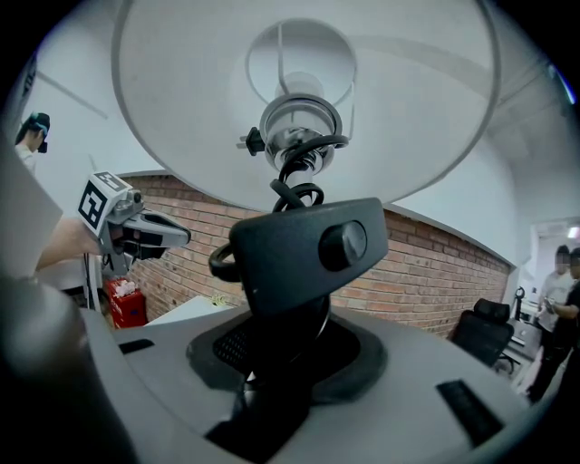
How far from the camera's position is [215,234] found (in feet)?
2.293

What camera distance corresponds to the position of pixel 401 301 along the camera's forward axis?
24.61 inches

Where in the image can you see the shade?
(190, 91)

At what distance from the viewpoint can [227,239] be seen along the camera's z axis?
0.694 metres

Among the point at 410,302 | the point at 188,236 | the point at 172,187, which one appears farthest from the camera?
the point at 172,187

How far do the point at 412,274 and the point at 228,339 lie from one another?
969mm

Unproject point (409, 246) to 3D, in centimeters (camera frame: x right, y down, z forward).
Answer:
(68.8, 7.9, 63.7)

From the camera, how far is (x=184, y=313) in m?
0.488

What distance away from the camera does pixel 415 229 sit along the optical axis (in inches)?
25.07

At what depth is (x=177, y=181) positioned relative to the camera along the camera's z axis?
733 mm

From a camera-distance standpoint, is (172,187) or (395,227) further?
(172,187)

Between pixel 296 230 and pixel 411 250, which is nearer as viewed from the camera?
pixel 296 230

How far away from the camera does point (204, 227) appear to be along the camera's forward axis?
705 mm

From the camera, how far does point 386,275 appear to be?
2.098 ft

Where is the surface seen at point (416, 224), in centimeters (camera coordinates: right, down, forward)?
(75.1, -5.3, 63.7)

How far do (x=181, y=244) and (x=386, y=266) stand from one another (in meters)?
0.852

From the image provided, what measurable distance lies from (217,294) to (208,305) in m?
0.085

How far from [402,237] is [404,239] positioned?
1.7cm
